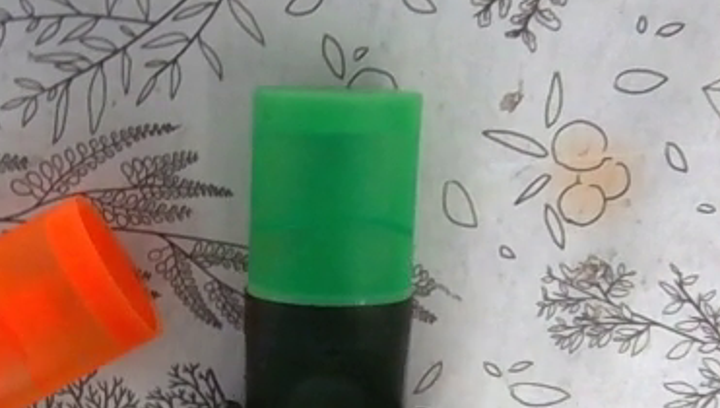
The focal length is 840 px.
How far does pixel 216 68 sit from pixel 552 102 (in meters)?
0.056

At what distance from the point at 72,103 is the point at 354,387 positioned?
2.53 inches

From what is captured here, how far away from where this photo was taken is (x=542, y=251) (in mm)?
148

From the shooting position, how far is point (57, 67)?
5.31 inches

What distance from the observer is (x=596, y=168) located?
5.77 inches

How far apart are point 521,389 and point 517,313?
15 mm

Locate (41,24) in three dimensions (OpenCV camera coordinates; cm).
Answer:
(-5.0, -2.8, 13.4)

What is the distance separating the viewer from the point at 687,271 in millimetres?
151

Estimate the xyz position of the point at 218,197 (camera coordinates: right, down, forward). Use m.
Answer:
(-0.024, -0.001, 0.141)

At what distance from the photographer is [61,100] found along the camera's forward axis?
136mm

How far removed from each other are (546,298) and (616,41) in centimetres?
4.5

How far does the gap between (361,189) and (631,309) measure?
60mm

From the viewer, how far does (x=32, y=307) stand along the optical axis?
126mm

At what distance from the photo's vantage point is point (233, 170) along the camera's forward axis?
140 millimetres

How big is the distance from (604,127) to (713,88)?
0.020 meters

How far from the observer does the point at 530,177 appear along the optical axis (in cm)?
14.6

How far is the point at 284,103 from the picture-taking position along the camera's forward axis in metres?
0.123

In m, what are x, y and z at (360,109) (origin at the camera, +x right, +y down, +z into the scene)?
(0.000, -0.013, 0.123)
